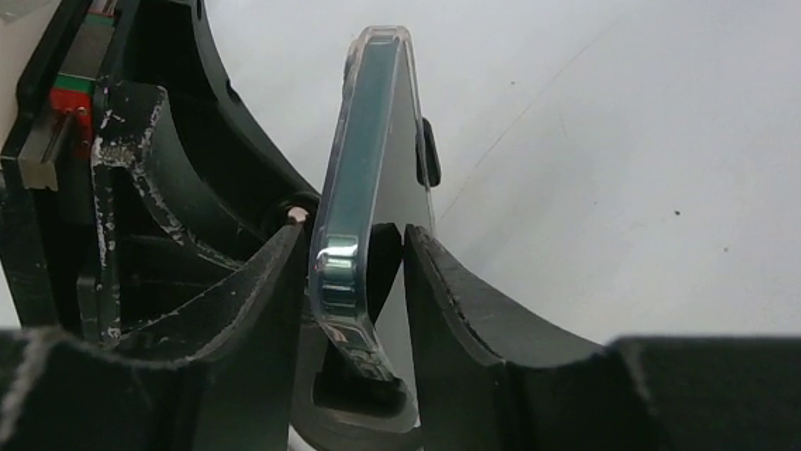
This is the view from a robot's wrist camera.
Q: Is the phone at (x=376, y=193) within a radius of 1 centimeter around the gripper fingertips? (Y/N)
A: N
